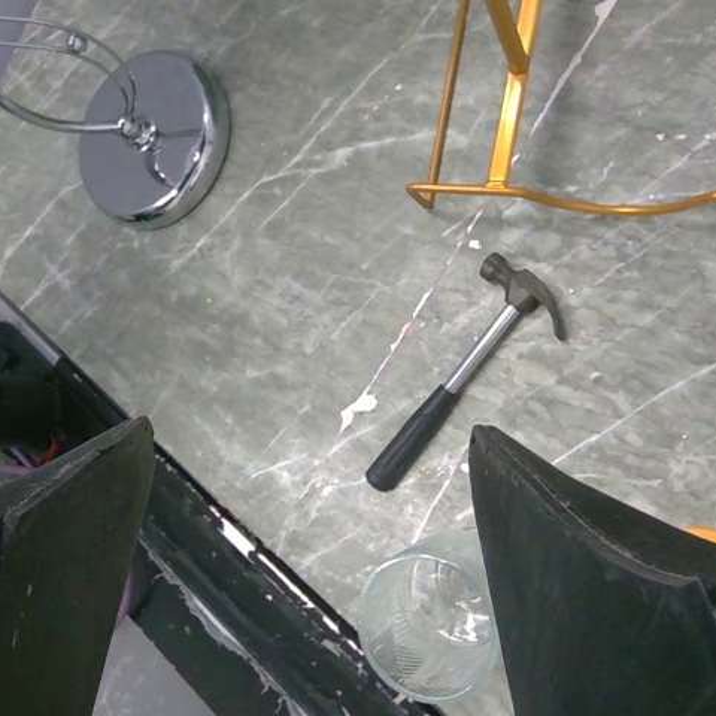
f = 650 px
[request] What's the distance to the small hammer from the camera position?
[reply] Roughly 384 millimeters.
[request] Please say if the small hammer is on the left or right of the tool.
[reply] Going by the photo, right.
